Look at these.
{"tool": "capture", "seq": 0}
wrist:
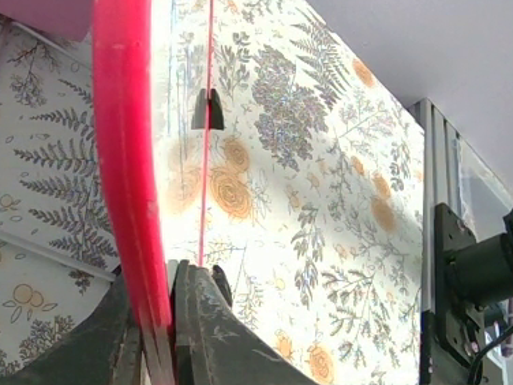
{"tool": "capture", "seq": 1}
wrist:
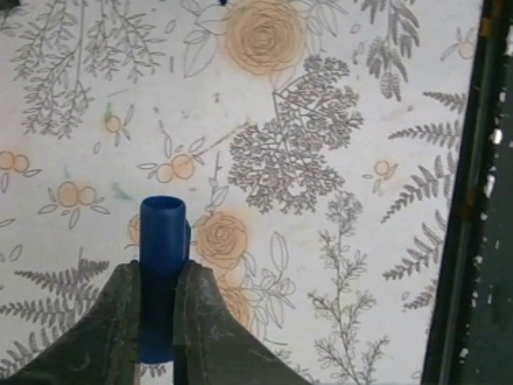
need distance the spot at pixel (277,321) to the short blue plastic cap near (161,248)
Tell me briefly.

Roughly 18.6 centimeters in a straight line.

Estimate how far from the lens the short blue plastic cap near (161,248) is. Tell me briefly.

Somewhere near 13.5 centimeters.

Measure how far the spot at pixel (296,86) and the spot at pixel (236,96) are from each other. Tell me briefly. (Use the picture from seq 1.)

It comes to 3.1 centimeters.

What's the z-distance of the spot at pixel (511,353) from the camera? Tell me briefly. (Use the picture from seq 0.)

That's 66.4 centimeters.

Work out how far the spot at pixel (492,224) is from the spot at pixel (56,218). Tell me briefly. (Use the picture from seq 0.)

~65.4 centimeters

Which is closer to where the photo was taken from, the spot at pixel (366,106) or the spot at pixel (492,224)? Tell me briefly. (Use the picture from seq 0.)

The spot at pixel (366,106), it seems.

